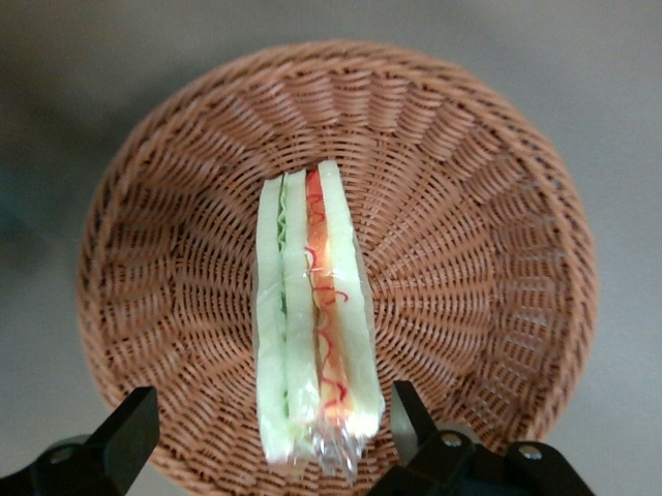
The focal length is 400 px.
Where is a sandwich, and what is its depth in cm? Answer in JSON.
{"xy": [310, 310], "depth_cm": 17.9}
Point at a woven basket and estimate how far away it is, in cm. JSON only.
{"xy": [465, 258], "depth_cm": 26.1}
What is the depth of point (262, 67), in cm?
20.2
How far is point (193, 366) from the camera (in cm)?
27.8
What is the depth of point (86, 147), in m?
0.259
